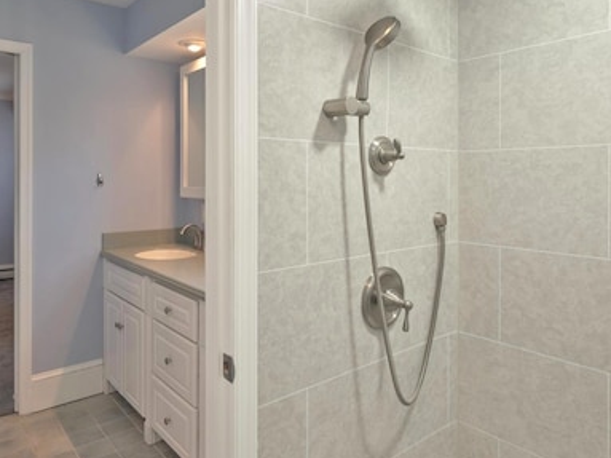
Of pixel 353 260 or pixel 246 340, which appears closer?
pixel 246 340

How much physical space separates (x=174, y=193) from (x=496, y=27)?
231 cm

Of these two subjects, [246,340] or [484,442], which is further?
[484,442]

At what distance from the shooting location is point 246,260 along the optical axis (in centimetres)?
105

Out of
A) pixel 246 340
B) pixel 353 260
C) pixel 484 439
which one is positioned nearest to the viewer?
pixel 246 340

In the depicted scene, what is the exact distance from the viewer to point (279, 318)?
1.14 m

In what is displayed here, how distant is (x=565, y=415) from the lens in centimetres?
136

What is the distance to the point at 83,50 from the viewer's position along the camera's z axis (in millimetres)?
2687

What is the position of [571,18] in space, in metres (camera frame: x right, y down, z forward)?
(0.79, -0.63, 1.29)

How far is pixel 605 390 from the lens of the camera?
50.2 inches

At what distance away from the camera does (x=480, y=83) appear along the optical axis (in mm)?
1517

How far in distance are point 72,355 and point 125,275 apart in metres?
0.71

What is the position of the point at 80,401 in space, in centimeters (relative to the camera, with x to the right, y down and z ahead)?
(-135, 104, 279)

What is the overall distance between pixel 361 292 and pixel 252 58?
0.71 meters

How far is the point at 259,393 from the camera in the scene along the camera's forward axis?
3.64ft

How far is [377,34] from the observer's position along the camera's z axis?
1.17 metres

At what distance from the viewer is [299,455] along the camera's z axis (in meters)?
1.20

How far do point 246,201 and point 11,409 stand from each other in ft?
8.21

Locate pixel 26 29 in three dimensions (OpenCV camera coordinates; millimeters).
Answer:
(-1539, -1106, 2493)

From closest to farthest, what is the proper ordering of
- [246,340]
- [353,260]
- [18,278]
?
[246,340], [353,260], [18,278]

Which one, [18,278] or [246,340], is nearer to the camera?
[246,340]

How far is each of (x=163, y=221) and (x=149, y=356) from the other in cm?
110

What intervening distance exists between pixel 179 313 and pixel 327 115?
3.82ft
